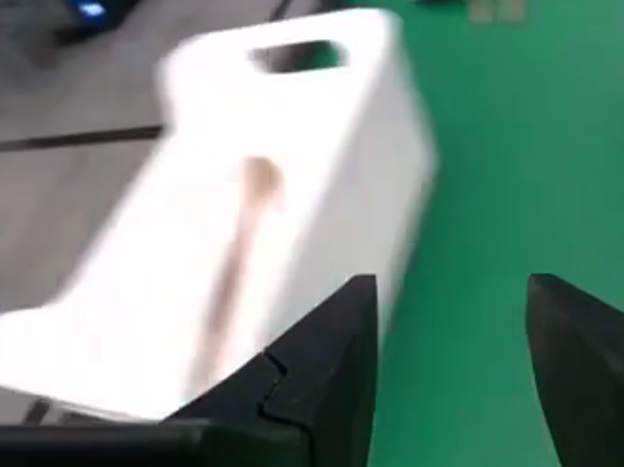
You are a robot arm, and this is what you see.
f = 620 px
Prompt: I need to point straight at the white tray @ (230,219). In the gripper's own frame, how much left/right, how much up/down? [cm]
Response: It's 10.4 cm to the left and 7.3 cm down in the gripper's frame.

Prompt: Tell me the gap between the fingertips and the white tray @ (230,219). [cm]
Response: 25.4 cm, roughly.

